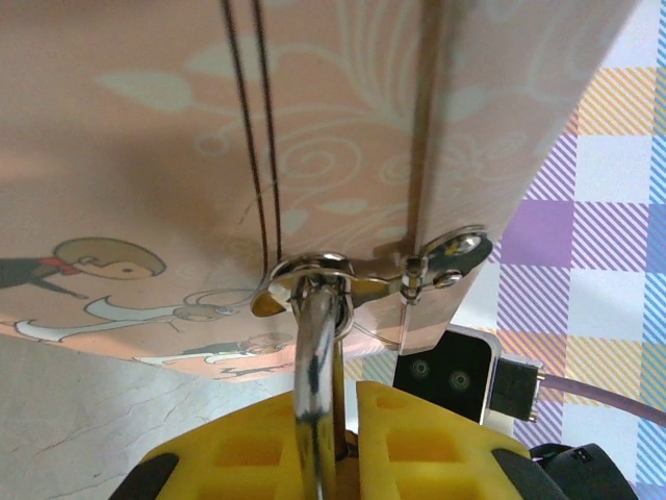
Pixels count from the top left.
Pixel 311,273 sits 7 cm from the camera.
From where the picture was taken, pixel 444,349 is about 19 cm away.
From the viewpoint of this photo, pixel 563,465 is 22 cm away.
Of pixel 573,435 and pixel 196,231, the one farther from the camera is pixel 573,435.
